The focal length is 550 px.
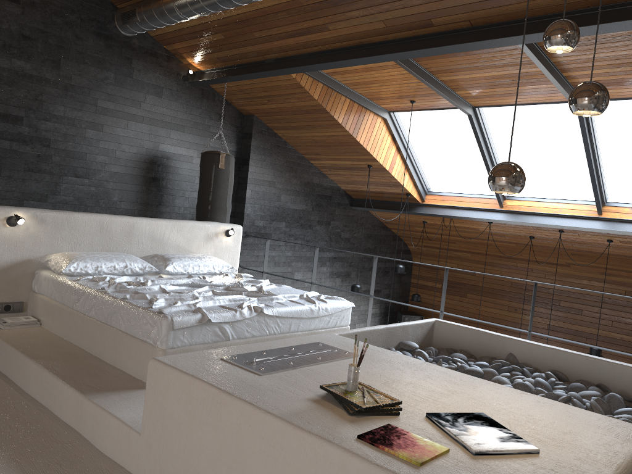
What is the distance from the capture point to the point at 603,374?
3549 mm

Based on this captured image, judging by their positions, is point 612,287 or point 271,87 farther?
point 612,287

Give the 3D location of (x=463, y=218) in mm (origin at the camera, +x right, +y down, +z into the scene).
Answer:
(2213, -265, 8194)

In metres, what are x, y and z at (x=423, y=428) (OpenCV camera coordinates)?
(0.40, 0.71, 2.03)

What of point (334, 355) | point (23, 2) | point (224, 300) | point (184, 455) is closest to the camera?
point (184, 455)

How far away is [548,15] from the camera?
4.13 metres

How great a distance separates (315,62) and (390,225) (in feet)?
16.8

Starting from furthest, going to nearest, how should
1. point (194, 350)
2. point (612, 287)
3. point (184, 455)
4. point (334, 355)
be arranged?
point (612, 287) → point (194, 350) → point (334, 355) → point (184, 455)

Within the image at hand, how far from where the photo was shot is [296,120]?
746 centimetres

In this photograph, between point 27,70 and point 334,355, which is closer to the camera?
point 334,355

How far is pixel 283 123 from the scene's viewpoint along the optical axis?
7708 mm

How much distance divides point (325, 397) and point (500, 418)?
716 millimetres

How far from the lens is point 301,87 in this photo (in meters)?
6.55

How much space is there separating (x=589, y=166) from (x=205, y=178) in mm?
4606

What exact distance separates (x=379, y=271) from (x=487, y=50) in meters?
5.77

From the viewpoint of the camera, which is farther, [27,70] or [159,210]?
[159,210]

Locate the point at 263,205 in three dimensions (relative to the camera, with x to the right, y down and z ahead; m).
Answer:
(-0.78, -0.44, 8.10)

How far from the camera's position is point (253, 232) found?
8.01 m

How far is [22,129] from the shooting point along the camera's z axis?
5.69 meters

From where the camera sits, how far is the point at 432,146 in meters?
7.99

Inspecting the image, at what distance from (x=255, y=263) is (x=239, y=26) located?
11.5 ft

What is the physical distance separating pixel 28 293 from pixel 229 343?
2.04m

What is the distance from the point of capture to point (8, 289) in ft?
14.4
